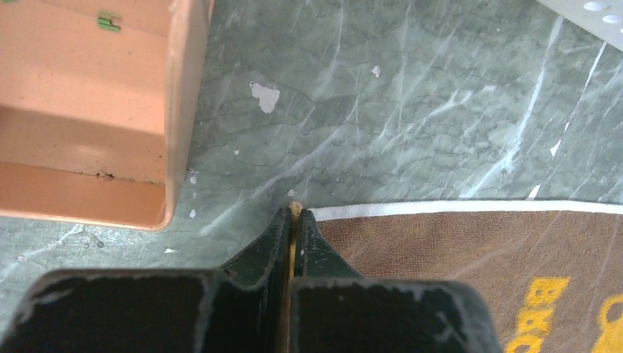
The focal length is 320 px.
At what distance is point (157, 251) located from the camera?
14.4 cm

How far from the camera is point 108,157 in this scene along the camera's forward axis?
0.411ft

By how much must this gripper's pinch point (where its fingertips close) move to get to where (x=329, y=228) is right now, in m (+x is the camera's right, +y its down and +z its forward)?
(0.016, 0.009, 0.016)

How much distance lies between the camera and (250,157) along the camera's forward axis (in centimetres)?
14.4

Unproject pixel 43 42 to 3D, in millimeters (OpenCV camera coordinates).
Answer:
(-93, -48, 110)

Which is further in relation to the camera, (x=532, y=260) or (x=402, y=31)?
(x=532, y=260)

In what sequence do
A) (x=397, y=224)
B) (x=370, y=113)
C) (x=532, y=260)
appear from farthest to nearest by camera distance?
(x=532, y=260), (x=397, y=224), (x=370, y=113)

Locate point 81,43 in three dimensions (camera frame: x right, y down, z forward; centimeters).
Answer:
(-8.2, -4.9, 11.3)

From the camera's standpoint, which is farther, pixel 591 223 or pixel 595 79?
pixel 591 223

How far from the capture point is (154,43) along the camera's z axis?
0.389 ft

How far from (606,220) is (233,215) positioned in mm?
264

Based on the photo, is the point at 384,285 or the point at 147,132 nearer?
the point at 384,285

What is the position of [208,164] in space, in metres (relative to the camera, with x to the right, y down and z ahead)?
(-0.045, -0.006, 0.140)

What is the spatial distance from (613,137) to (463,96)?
4.97 inches

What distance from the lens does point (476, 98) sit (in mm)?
168

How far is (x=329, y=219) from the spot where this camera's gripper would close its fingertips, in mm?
22

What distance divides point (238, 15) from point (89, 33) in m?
0.054

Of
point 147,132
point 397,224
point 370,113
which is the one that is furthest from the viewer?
point 397,224

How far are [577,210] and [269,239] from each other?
227mm

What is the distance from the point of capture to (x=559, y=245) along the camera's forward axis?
22.1 cm

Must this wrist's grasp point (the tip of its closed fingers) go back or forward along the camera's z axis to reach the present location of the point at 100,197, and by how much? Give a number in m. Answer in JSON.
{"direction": "back", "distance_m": 0.039}

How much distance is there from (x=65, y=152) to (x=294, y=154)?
0.091 meters

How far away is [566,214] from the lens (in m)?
0.214

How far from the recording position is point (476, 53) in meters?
0.161

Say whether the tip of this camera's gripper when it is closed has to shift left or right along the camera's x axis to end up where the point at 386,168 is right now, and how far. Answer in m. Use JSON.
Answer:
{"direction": "right", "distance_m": 0.046}

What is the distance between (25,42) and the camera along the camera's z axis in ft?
0.356

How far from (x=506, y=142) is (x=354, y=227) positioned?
0.336 feet
